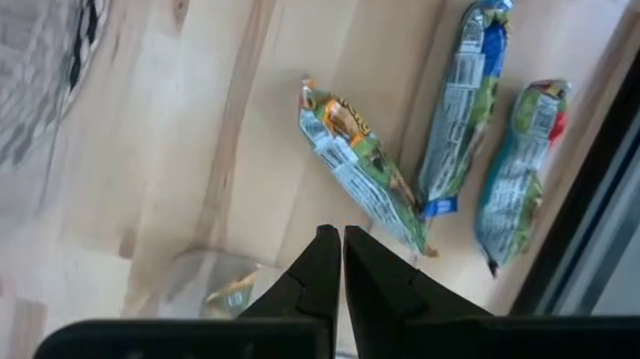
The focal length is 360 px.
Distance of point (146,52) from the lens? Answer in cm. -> ~19.7 centimetres.
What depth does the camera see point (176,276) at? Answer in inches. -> ~9.2 inches.
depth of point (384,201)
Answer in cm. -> ~21.2 centimetres.
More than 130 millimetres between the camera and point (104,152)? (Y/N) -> Y.
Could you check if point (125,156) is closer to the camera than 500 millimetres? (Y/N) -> Y.
